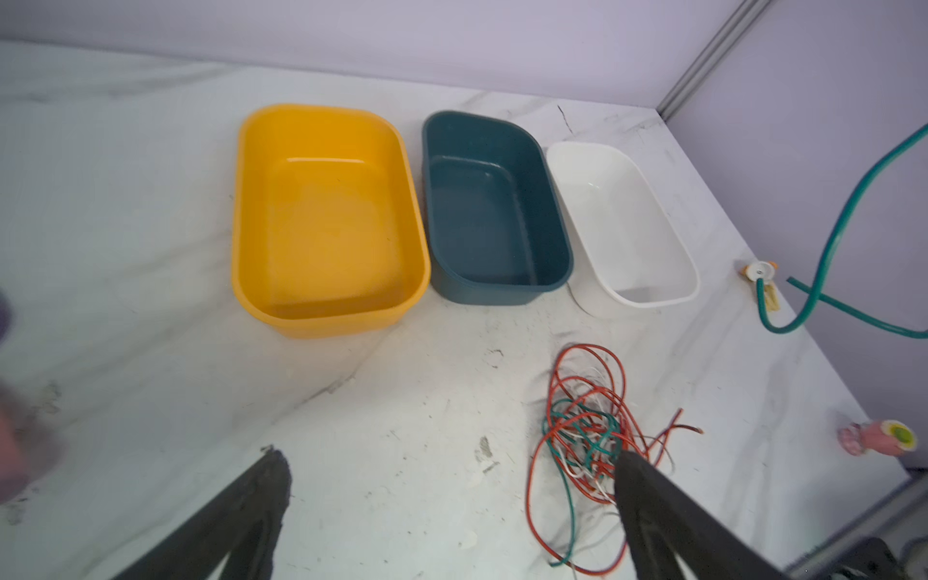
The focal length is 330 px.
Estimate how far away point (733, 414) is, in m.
0.412
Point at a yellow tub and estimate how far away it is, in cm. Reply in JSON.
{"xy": [330, 254], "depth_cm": 35.6}
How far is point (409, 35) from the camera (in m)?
0.506
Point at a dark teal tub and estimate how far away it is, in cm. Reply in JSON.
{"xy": [498, 238], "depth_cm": 43.3}
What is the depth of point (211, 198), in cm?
35.3
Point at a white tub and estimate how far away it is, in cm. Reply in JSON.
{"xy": [633, 262], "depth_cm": 48.1}
